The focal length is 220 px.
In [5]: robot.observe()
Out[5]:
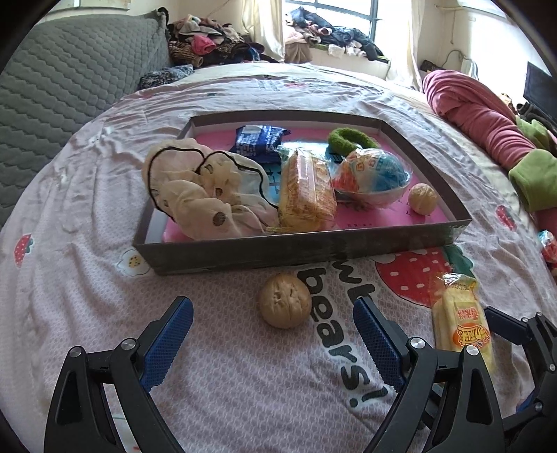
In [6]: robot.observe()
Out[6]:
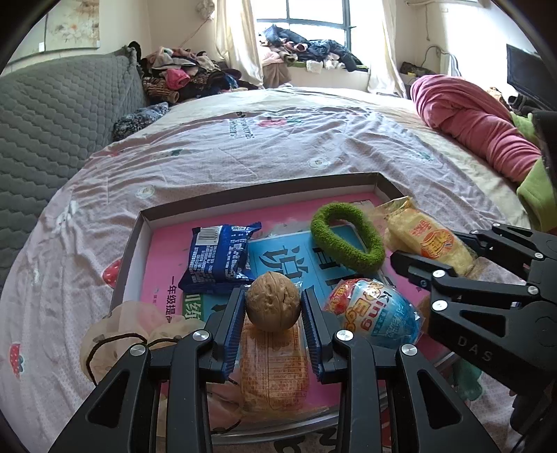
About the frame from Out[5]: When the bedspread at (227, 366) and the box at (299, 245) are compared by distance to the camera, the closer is the bedspread.
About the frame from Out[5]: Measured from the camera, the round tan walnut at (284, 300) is 4.7 in away.
